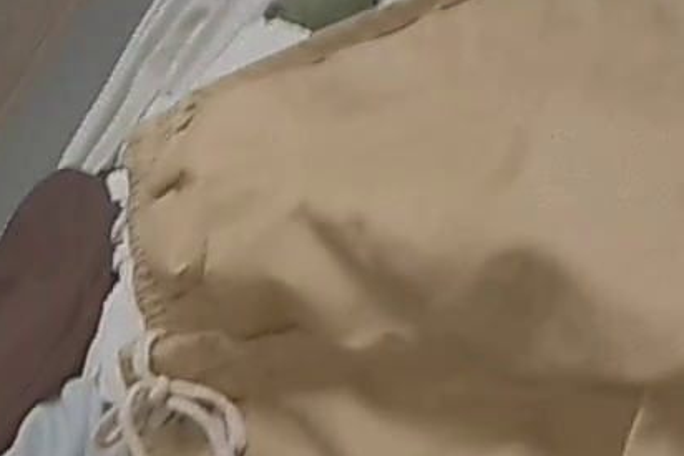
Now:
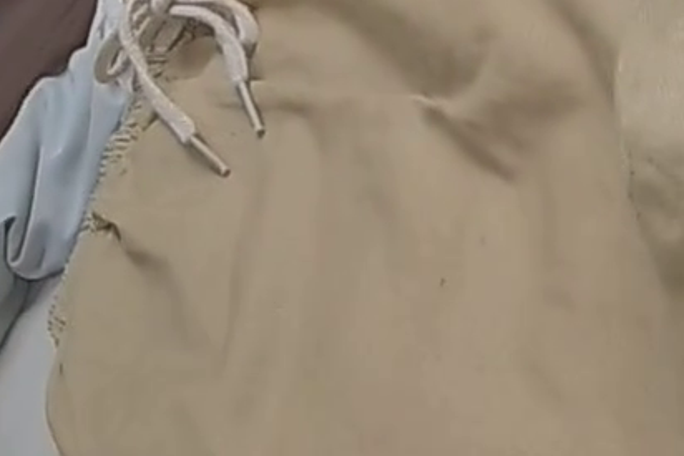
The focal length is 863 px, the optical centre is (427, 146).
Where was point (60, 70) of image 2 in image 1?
[54, 399]
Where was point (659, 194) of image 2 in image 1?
out of view
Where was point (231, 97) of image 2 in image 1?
out of view
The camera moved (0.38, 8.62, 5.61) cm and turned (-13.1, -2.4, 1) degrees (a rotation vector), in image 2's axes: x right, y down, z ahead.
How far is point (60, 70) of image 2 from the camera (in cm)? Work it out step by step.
In image 1: (54, 399)
Lens distortion: too large to triangulate
Estimated depth ≈ 48.0 cm
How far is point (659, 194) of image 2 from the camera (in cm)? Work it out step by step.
In image 1: out of view, so can't triangulate
Estimated depth ≈ 11.2 cm
